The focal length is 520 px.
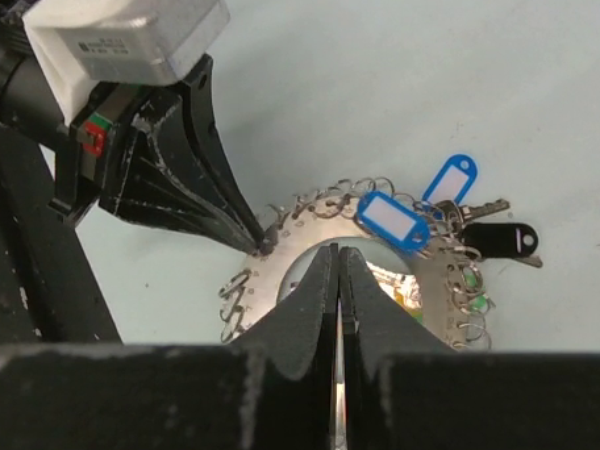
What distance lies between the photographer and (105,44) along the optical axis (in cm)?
16.0

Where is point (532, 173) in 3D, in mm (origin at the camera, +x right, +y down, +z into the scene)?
(154, -34, 328)

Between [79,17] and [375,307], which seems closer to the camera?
[375,307]

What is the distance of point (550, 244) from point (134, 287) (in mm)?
262

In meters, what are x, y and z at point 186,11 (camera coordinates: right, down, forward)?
(-0.035, -0.067, 0.160)

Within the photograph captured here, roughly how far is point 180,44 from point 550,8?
0.32 m

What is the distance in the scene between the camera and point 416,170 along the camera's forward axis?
0.34 m

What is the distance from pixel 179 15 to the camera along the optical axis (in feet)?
0.52

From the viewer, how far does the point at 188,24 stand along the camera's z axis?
0.533 ft

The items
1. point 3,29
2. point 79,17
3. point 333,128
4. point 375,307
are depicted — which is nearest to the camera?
point 375,307

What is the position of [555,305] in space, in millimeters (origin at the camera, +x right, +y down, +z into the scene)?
(155, 49, 302)

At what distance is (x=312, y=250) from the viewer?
0.33 m

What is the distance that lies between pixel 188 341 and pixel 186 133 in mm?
136

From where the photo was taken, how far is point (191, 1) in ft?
0.53

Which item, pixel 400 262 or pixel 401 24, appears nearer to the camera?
pixel 400 262

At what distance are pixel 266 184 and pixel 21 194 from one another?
0.17m

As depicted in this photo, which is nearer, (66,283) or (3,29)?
(3,29)

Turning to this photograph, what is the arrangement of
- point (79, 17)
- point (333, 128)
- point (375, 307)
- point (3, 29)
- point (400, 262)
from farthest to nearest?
point (333, 128) → point (400, 262) → point (3, 29) → point (79, 17) → point (375, 307)

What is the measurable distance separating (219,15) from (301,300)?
11.6 centimetres

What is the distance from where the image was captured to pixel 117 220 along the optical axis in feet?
1.13

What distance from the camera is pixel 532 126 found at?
337mm

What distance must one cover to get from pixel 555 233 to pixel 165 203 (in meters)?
0.24

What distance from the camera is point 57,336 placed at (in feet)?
1.07
